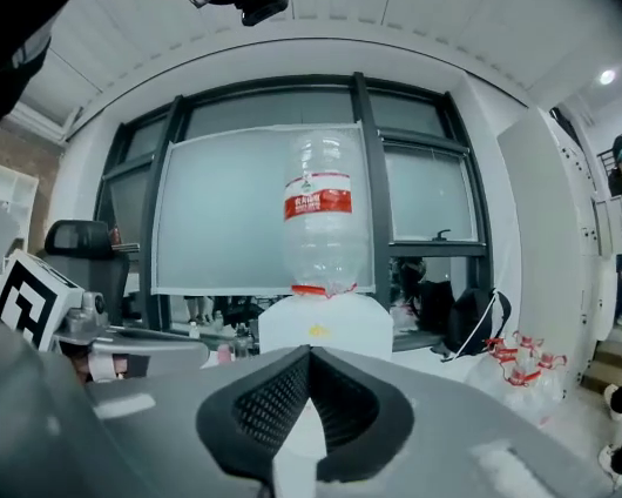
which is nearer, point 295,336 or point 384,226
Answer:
point 295,336
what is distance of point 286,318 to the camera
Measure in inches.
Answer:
13.9 in
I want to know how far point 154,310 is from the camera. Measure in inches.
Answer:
40.4 in
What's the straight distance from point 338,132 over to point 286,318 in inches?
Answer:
51.2 in
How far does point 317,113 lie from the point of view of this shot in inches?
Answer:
49.4 in
